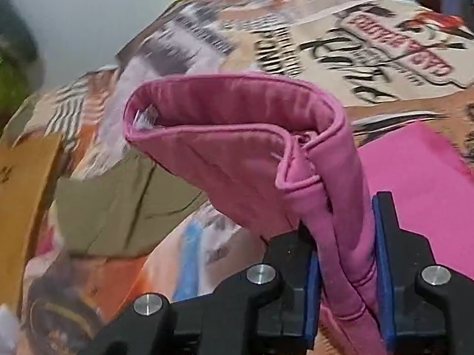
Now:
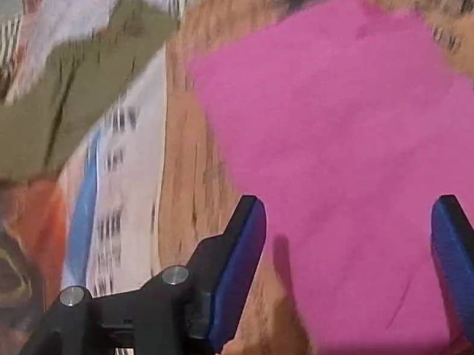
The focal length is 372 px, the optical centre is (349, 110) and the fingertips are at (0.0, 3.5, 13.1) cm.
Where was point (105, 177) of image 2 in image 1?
[206, 270]
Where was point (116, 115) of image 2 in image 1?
[216, 216]
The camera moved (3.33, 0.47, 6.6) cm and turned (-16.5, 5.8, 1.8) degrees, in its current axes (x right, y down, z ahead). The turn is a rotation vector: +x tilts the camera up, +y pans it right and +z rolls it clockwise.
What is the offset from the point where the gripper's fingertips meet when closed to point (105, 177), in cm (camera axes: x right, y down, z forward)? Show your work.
Same point in image 1: (206, 270)
Lens distortion: too large to triangulate
Depth by eye ≈ 22.6 cm
Right of the camera ≈ -17.8 cm
Down from the camera ≈ 4.9 cm
From the fingertips = (right, down, depth) - fingertips = (-17.8, 4.9, 22.6) - (0.0, 3.5, 13.1) = (-17.8, 1.4, 9.5) cm
Is that point where the fingertips would close? no
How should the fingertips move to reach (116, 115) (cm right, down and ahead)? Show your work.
Same point in image 1: (216, 216)
Lens distortion: too large to triangulate
Depth by eye ≈ 25.6 cm
Right of the camera ≈ -18.6 cm
Down from the camera ≈ 0.4 cm
From the fingertips = (right, down, depth) - fingertips = (-18.6, 0.4, 25.6) - (0.0, 3.5, 13.1) = (-18.6, -3.1, 12.5) cm
Is that point where the fingertips would close? no
